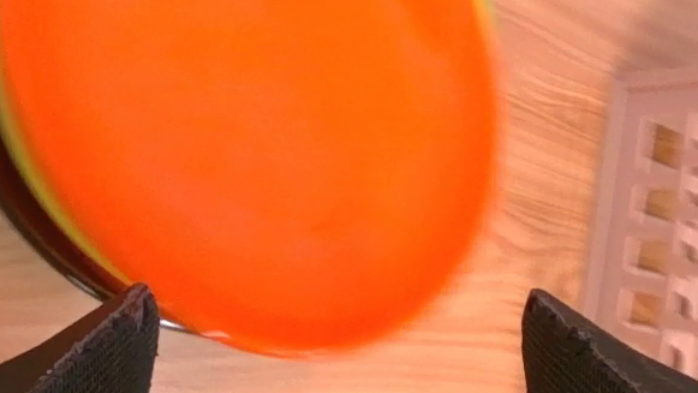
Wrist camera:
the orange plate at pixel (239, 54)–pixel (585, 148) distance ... 17.1 centimeters
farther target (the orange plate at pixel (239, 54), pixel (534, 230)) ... pixel (534, 230)
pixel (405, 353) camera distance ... 26.8 centimeters
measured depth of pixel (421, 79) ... 23.8 centimeters
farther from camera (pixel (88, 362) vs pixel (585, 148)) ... pixel (585, 148)
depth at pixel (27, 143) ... 16.3 centimeters
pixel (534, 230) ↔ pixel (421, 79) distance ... 9.6 centimeters
